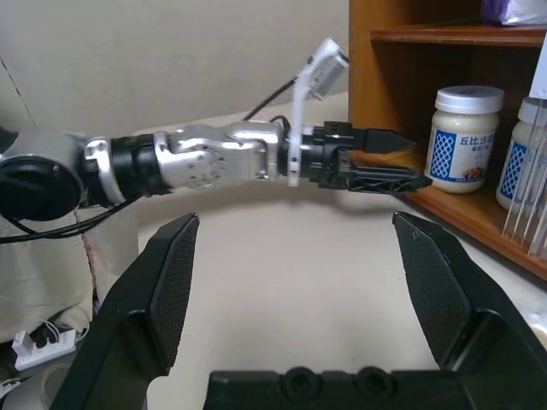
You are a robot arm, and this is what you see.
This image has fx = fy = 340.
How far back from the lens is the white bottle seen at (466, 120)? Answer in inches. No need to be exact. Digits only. 11
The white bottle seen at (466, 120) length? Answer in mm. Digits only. 94
